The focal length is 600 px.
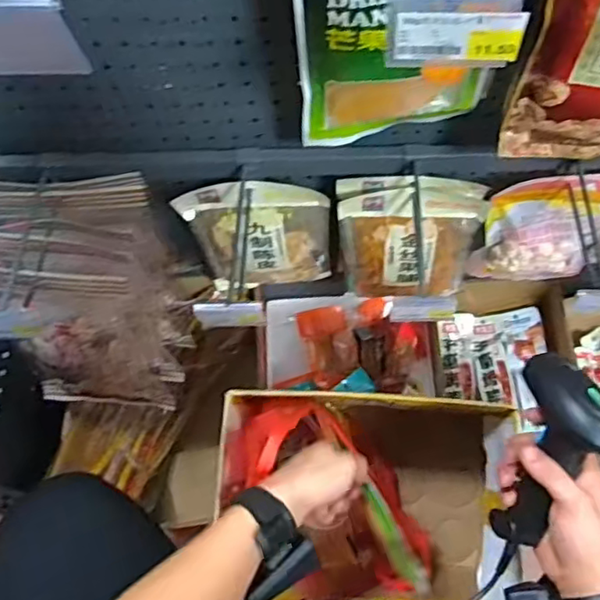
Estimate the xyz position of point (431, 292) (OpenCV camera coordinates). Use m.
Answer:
(0.181, -0.011, 0.803)

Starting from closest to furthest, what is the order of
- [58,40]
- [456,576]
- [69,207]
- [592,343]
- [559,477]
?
1. [58,40]
2. [559,477]
3. [69,207]
4. [456,576]
5. [592,343]

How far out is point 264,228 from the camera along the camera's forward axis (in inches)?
28.99

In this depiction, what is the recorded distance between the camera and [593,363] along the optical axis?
0.96 meters

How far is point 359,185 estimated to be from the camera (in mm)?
681

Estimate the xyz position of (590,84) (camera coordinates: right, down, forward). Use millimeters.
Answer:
(237, -176, 465)

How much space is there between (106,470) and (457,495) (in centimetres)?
48.3

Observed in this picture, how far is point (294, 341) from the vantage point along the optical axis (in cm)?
106.3

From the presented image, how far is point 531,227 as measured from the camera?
0.73 metres

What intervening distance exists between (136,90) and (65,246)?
17.6cm

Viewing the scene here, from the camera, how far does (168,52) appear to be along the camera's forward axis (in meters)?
0.58

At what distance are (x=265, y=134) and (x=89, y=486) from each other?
396 mm

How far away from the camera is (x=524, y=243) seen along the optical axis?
0.75 meters

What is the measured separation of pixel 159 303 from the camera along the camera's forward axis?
32.15 inches

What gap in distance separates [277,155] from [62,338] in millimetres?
313

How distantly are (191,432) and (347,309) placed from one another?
33.8 centimetres

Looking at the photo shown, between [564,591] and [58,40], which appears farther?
[564,591]

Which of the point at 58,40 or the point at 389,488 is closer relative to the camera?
the point at 58,40

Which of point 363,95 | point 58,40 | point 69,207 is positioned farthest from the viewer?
point 69,207

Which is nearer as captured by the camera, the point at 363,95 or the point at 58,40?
the point at 58,40

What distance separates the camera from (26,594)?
544mm

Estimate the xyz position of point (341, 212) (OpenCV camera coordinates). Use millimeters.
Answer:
(50, -100, 689)

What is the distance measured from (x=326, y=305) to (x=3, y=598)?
2.171 ft
